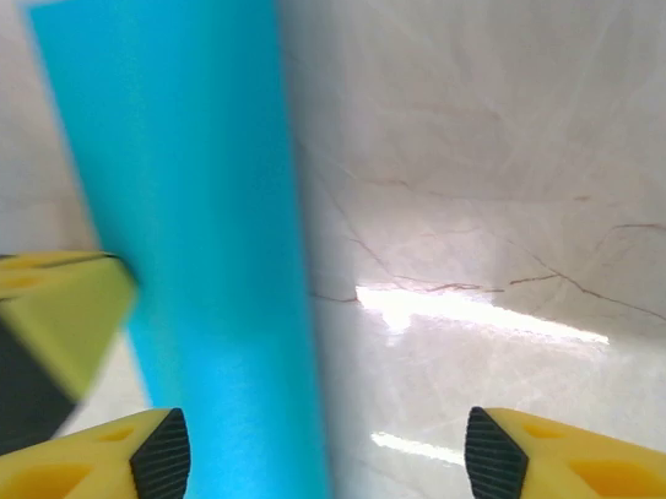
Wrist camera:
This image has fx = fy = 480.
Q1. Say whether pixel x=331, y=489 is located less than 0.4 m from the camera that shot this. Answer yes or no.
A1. Yes

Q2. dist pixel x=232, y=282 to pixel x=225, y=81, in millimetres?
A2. 54

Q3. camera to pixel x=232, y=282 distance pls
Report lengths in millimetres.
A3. 134

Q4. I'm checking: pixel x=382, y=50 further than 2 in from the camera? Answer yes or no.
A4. Yes

